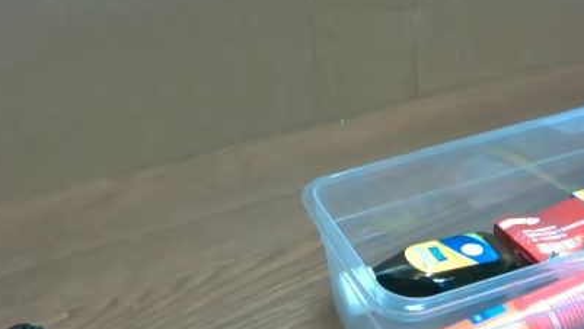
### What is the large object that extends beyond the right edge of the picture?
It is a clear plastic bin with an open top.

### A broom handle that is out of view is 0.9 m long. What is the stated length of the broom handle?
The stated length of the broom handle is 0.9 m.

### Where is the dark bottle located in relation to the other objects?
In the clear bin, next to the red package

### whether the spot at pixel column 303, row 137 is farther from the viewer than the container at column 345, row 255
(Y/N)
Y

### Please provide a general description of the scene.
An open, transparent plastic bin stands on a brown wood-grain surface in front of a plain brownish backdrop. It holds a dark bottle with a yellow and blue label, a red package and a reddish-orange item. Much of the surface to the left of the bin is bare.

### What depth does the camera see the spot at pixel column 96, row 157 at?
58 cm

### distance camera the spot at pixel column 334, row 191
30 cm

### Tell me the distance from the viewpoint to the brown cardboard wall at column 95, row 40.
53 cm

